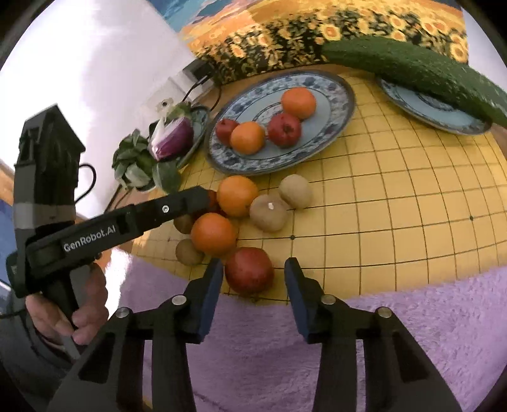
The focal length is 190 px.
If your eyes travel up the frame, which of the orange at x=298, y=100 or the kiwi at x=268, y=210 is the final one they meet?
The orange
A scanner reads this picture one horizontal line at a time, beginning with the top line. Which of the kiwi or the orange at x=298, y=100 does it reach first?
The orange
